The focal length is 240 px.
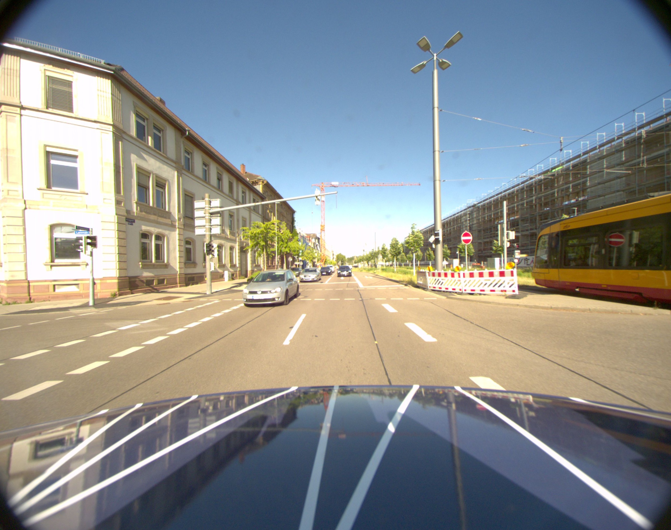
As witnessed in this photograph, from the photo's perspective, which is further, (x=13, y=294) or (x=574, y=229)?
(x=13, y=294)

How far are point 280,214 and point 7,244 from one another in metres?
36.6

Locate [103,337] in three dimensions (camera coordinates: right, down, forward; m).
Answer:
(-6.03, 1.81, 6.08)

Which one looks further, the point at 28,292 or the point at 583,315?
the point at 28,292

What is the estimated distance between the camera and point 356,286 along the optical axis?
17.9 m

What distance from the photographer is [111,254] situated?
12.6 m

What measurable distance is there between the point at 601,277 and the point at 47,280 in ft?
77.7

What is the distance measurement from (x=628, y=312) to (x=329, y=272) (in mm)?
31855

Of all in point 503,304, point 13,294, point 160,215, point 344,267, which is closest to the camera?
point 503,304

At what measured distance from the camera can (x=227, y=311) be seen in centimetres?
929

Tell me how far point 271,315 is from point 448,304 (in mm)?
6822

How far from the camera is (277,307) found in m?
9.82

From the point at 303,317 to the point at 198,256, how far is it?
54.7 feet

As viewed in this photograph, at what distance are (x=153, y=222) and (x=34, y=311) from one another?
23.4ft

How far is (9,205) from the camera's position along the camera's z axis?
430 inches

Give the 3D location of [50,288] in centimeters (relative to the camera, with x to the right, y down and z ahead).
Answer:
(-1410, 102, 1162)

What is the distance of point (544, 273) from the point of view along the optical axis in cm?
1072

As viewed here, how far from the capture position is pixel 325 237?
70774mm

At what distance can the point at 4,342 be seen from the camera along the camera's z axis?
5831 mm

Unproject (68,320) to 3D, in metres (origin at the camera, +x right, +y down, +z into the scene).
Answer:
(-9.46, 1.87, 8.30)

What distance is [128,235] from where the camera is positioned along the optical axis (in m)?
13.5

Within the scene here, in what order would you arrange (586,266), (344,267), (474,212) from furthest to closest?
1. (474,212)
2. (344,267)
3. (586,266)

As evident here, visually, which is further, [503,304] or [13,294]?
[13,294]
